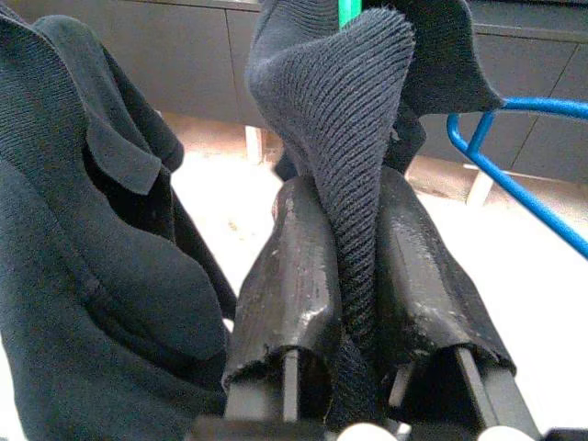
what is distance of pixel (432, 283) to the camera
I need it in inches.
The camera is 2.3 in from pixel (432, 283).
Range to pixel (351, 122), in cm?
Close to 6.5 cm.
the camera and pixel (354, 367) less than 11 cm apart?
Yes
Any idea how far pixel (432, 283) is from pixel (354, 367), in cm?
They're about 2.1 cm apart.
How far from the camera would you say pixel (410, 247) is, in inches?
The depth is 2.4 in.
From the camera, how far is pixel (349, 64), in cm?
Looks like 6.6 cm.
